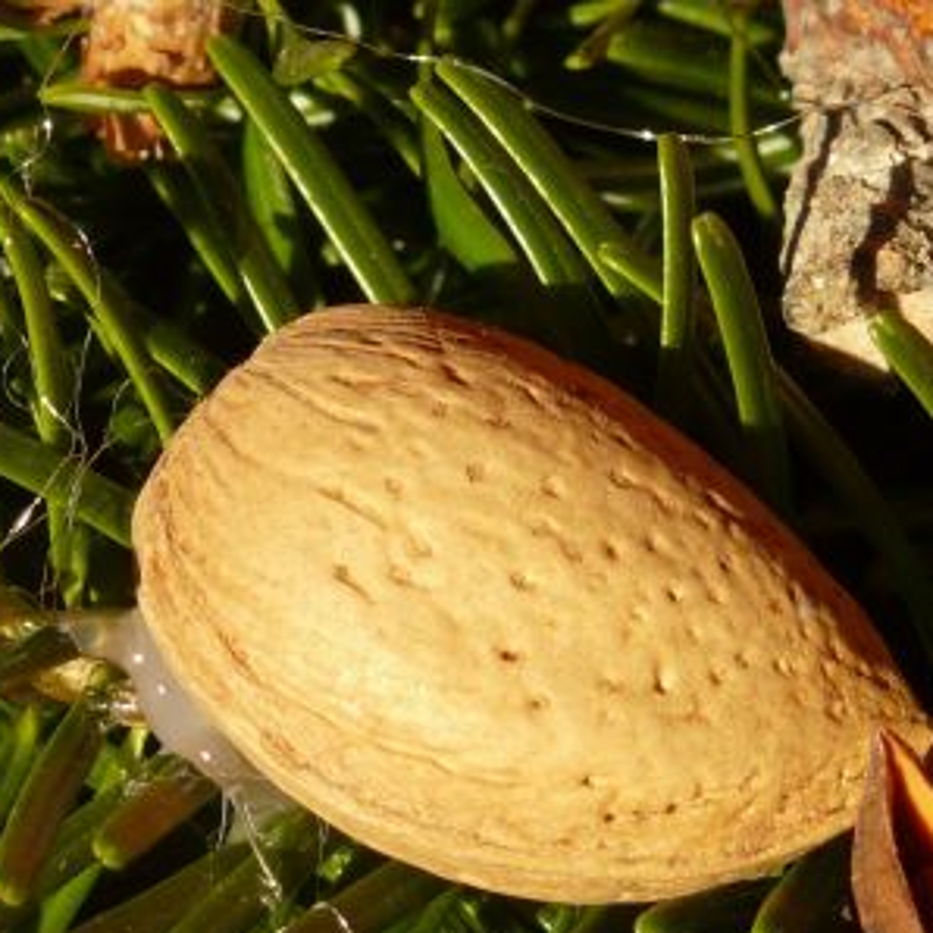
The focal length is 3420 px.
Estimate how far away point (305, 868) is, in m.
0.150
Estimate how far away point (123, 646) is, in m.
0.153
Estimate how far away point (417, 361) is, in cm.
14.2
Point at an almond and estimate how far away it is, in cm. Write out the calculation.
Pixel: (502, 615)
Endpoints: (170, 452), (859, 790)
Size in pixels = √((859 − 170)² + (790 − 452)²) = 767 px
Real size ≈ 3.1 cm
Distance from the camera = focal length × real size ÷ size in pixels = 3420 × 3.1 ÷ 767 = 13.8 cm
